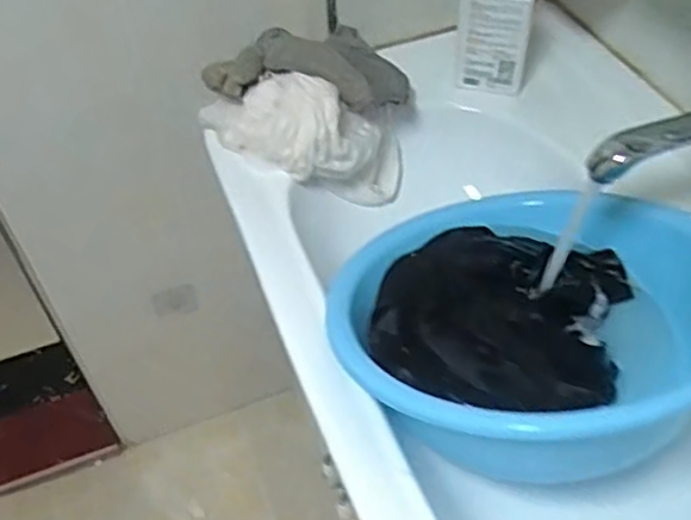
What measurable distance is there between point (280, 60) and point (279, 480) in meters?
0.888

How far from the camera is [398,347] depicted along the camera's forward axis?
0.664 meters

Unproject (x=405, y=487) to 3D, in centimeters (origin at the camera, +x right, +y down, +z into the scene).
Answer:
(4.5, 17.1, 55.6)

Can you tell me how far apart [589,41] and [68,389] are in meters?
1.157

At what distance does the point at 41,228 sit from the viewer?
1014 millimetres

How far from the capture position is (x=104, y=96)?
941 millimetres

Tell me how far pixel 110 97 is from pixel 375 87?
38.4 centimetres

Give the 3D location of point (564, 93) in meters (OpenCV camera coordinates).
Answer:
(0.263, -0.200, 0.892)

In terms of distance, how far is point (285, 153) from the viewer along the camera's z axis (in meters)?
0.752

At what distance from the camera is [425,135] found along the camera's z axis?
89.0cm

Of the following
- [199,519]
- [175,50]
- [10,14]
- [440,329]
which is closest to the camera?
[440,329]

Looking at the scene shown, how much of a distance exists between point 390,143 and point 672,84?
1.002 ft

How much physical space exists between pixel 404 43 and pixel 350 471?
545 millimetres

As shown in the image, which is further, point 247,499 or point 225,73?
point 247,499

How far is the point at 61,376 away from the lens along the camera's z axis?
1.497 m

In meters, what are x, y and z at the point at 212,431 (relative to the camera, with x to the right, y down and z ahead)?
(-0.259, 0.333, 1.440)

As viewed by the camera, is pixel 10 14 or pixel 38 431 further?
pixel 38 431

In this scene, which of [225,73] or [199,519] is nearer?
[225,73]

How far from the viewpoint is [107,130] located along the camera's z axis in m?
0.978

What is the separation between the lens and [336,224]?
1034 millimetres

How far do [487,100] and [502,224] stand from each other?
19.7cm

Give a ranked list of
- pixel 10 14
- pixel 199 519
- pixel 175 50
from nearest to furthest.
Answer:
1. pixel 10 14
2. pixel 175 50
3. pixel 199 519

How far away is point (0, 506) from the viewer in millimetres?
1328
